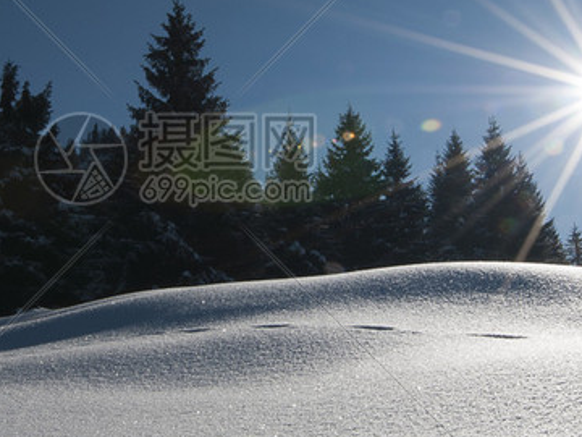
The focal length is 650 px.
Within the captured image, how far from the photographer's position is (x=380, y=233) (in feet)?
93.6

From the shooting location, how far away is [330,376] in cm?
373

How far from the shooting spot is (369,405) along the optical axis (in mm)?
2965

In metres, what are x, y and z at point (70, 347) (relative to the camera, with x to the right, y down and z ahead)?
(-1.87, 1.09, 5.34)

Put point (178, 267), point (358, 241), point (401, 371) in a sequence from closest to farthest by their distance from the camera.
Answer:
point (401, 371) → point (178, 267) → point (358, 241)

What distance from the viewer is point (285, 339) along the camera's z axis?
4.66 m

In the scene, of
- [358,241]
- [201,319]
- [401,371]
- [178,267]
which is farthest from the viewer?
[358,241]

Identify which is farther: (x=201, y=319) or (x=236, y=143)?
(x=236, y=143)

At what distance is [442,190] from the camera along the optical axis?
106 ft

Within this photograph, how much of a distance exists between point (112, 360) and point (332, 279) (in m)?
3.70

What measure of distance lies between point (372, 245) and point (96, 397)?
2498 cm

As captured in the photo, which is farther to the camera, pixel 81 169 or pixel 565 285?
pixel 81 169

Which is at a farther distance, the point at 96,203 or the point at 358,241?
the point at 358,241

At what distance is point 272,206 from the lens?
22.9m

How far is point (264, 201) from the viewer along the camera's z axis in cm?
2262

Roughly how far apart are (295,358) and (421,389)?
1.24 metres

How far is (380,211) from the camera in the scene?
93.7ft

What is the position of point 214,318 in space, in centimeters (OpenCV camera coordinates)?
(-76, 94, 624)

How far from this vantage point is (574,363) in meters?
3.24

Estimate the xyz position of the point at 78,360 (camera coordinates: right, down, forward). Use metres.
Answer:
(-1.51, 1.00, 4.49)

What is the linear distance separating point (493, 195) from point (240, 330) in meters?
29.5

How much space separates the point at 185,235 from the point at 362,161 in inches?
484

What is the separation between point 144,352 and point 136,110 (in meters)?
16.7
